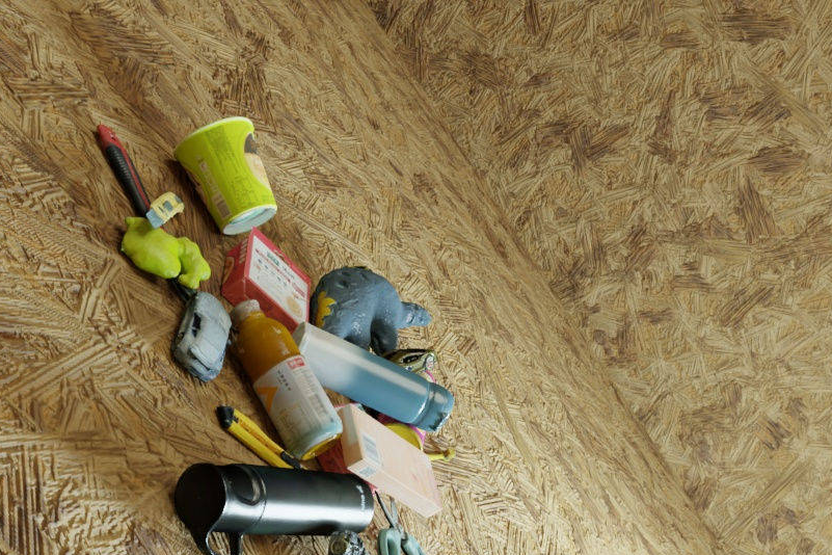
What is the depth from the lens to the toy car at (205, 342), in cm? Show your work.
Opposite edges: (217, 298), (191, 375)
Real size parallel to the image plane: about 8.6 cm
Apparent size = sqrt((217 - 191)^2 + (375 - 298)^2) = 81 px
Focal length: about 950 px
Distance from the camera = focal length * real size / apparent size = 950 * 8.6 / 81 = 100.9 cm
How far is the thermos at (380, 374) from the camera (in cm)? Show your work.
Opposite edges: (293, 338), (451, 412)
Real size parallel to the image plane: about 21.4 cm
Apparent size = sqrt((451 - 293)^2 + (412 - 338)^2) = 174 px
Distance from the camera = focal length * real size / apparent size = 950 * 21.4 / 174 = 116.8 cm
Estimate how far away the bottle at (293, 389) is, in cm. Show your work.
Opposite edges: (243, 301), (323, 452)
Real size parallel to the image plane: about 19.2 cm
Apparent size = sqrt((323 - 243)^2 + (452 - 301)^2) = 171 px
Distance from the camera = focal length * real size / apparent size = 950 * 19.2 / 171 = 106.7 cm
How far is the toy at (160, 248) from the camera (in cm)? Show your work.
Opposite edges: (123, 234), (210, 276)
Real size parallel to the image plane: about 10.5 cm
Apparent size = sqrt((210 - 123)^2 + (276 - 234)^2) = 97 px
Distance from the camera = focal length * real size / apparent size = 950 * 10.5 / 97 = 102.8 cm
